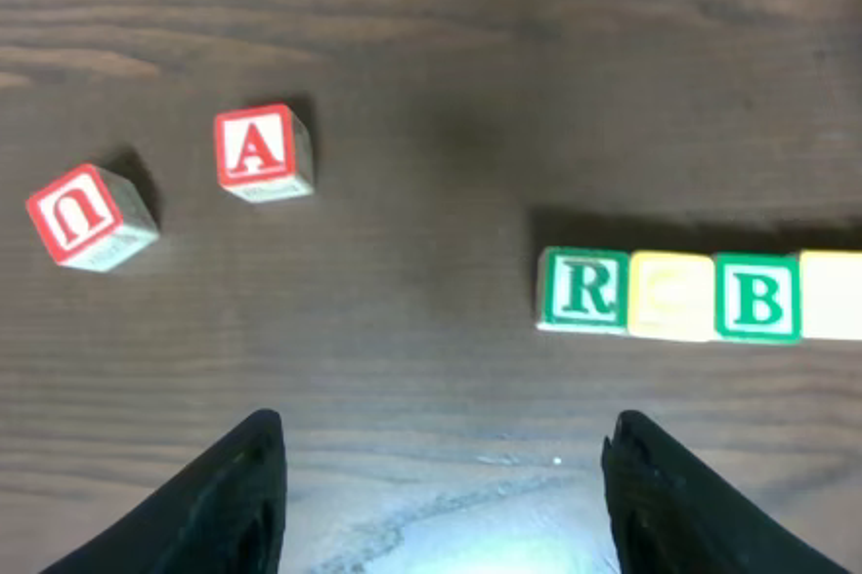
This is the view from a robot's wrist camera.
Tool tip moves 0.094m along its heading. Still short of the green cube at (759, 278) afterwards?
yes
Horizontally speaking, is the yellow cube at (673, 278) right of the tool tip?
yes
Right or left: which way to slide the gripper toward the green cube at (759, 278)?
right
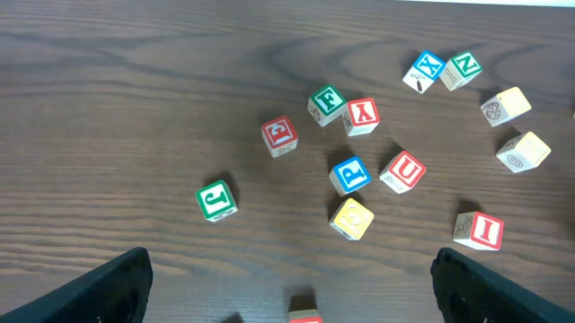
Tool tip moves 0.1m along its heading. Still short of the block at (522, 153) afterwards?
yes
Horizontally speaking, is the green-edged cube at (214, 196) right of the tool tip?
no
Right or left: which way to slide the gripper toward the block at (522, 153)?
right
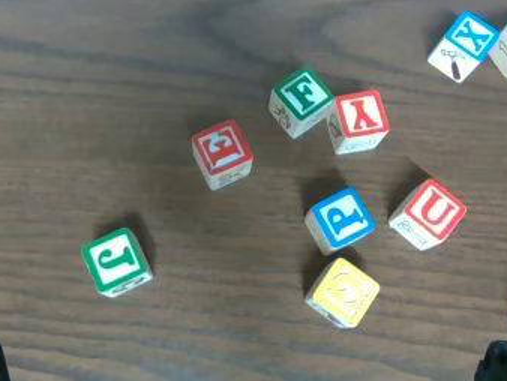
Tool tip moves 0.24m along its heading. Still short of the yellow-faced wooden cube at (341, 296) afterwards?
no
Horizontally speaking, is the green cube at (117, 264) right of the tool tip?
no
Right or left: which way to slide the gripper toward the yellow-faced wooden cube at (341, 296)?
right
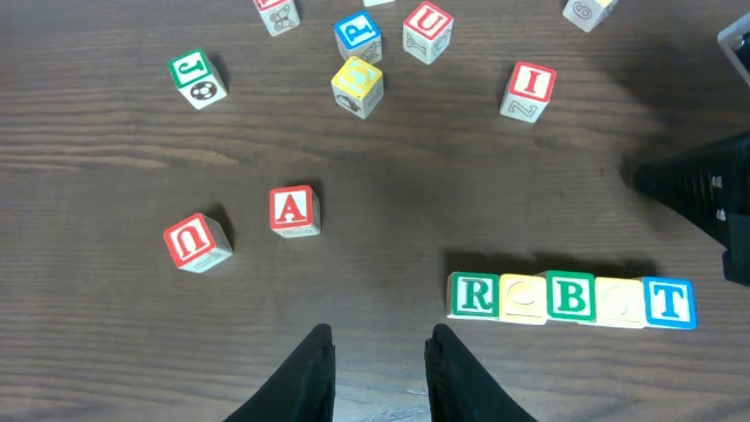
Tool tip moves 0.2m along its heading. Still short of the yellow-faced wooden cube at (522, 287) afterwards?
no
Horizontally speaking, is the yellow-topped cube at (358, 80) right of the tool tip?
no
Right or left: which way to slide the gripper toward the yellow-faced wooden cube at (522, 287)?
right
